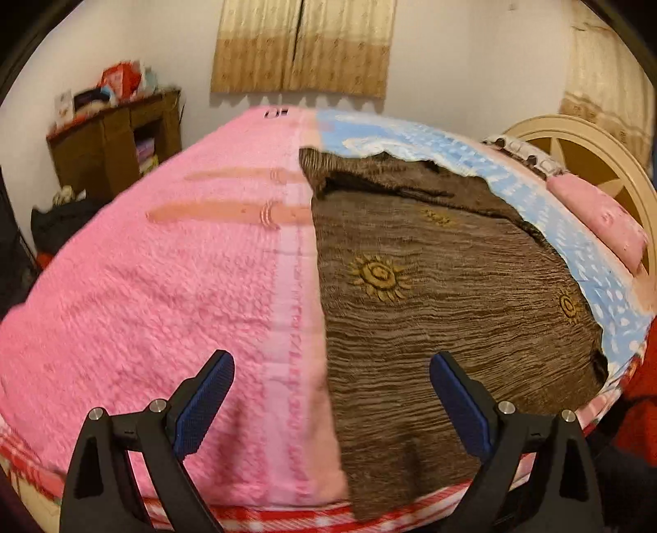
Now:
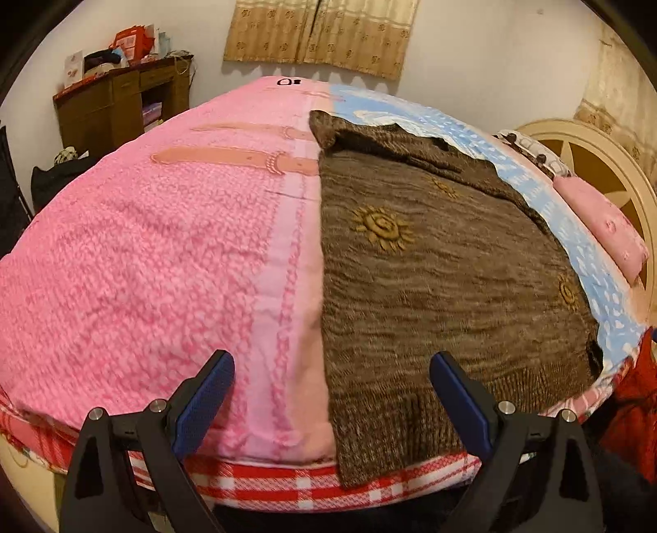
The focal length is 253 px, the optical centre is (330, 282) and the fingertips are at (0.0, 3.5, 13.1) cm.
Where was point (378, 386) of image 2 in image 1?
[383, 435]
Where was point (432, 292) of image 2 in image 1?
[430, 338]
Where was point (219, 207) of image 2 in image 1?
[220, 272]
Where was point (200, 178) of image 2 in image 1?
[198, 240]
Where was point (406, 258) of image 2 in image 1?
[404, 306]
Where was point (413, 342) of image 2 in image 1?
[414, 390]
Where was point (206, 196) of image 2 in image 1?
[206, 260]
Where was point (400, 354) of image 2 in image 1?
[403, 403]
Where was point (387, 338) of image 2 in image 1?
[389, 390]
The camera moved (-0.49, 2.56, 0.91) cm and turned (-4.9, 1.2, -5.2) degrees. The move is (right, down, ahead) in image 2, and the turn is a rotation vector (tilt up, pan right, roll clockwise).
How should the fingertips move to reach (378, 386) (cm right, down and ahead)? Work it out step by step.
Same point in image 1: (383, 435)
Lens distortion: too large to triangulate
Estimated depth ≈ 12.4 cm
Right of the camera ≈ 2.5 cm
Down from the camera ≈ 5.5 cm
Offset = (right, down, depth) − fingertips = (2.5, 5.5, 12.4) − (0.0, 3.5, 13.1) = (2.5, 2.0, -0.7) cm
Is that point where the fingertips would close? maybe
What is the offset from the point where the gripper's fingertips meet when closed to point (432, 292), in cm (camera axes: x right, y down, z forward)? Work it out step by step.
Same point in image 1: (430, 338)
Lens distortion: too large to triangulate
Estimated depth ≈ 16.9 cm
Right of the camera ≈ 7.2 cm
Down from the camera ≈ 0.7 cm
Offset = (right, down, depth) − fingertips = (7.2, 0.7, 16.9) − (0.0, 3.5, 13.1) = (7.2, -2.8, 3.8) cm
Is that point where the fingertips would close? no
